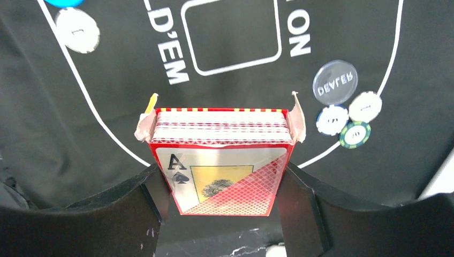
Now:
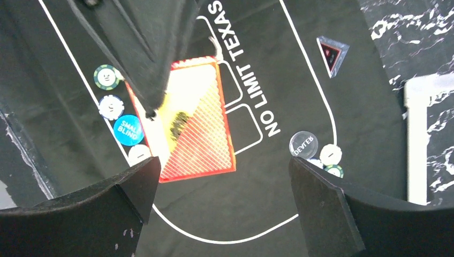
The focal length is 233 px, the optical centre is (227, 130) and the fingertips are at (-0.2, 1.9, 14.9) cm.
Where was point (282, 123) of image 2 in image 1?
[317, 39]
